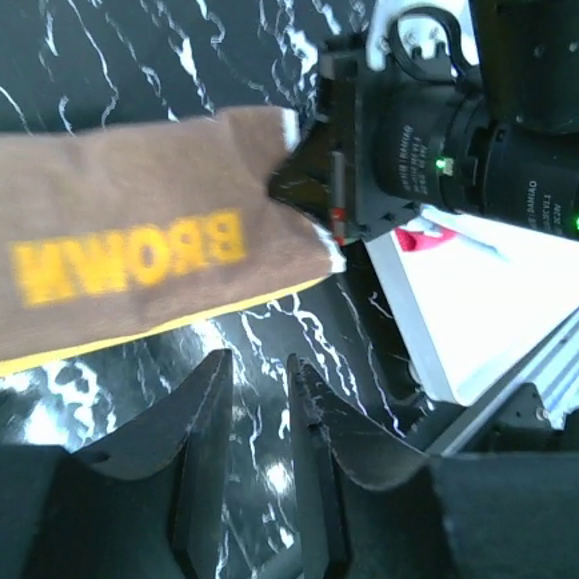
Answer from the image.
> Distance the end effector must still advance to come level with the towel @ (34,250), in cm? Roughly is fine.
12 centimetres or so.
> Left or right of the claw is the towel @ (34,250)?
Left, I think.
